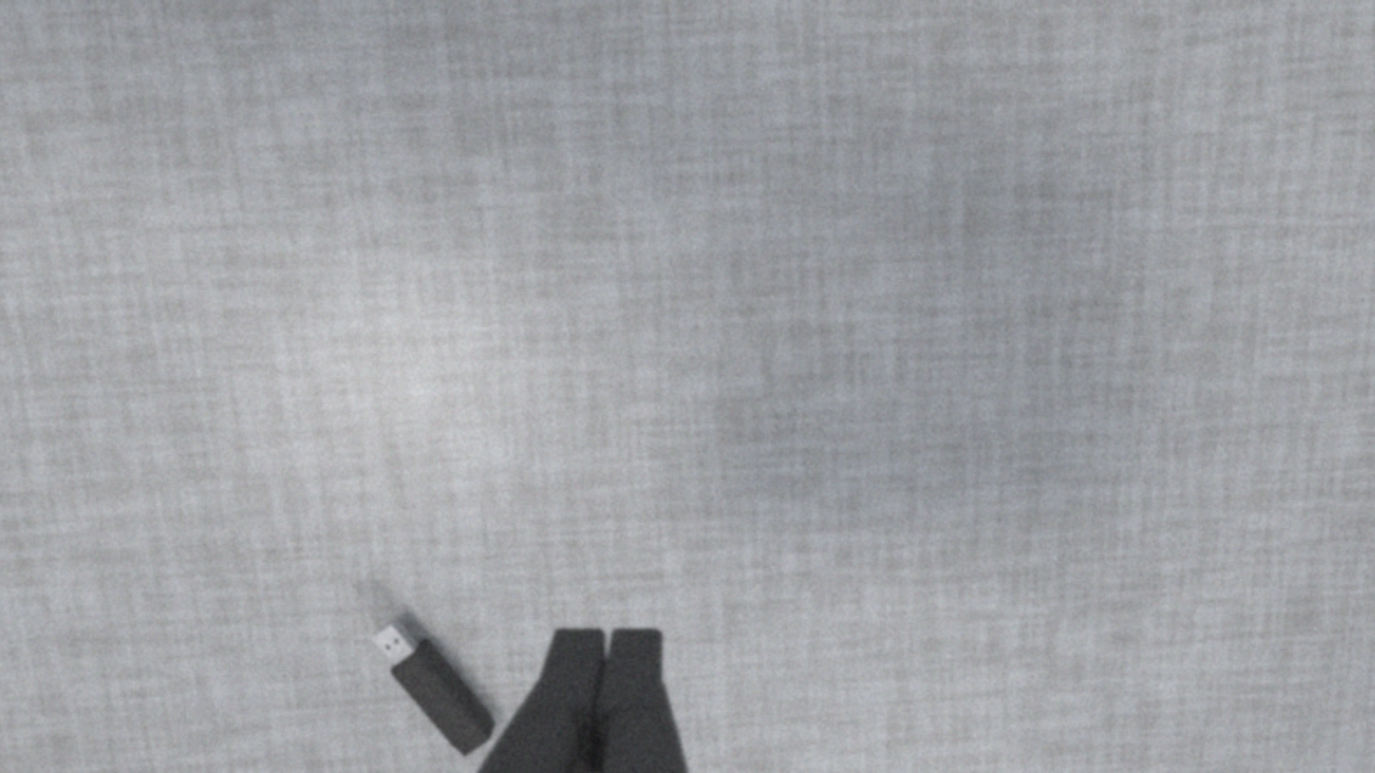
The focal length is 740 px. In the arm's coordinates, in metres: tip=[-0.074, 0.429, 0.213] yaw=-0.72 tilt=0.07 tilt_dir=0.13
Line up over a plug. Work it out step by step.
Plug: at (436, 688)
Spot straight below the gripper: (625, 501)
Gap right in the picture ≈ -0.061 m
Gap up in the picture ≈ -0.059 m
Picture right, in the arm's axes = (cos(yaw), sin(yaw)) = (cos(-0.72), sin(-0.72)) = (0.752, -0.659)
Picture up, in the arm's axes = (-sin(yaw), cos(yaw)) = (0.659, 0.752)
Move = gap right × picture right + gap up × picture up = -0.061 × (0.752, -0.659) + (-0.059) × (0.659, 0.752) = (-0.085, -0.004) m
Goal = tip + move = (-0.074, 0.429) + (-0.085, -0.004) = (-0.159, 0.425) m
Distance to move = √((-0.085)² + (-0.004)²) = 0.085 m
Already lined up (within 0.02 m)? 0.085 ≥ 0.02, so no
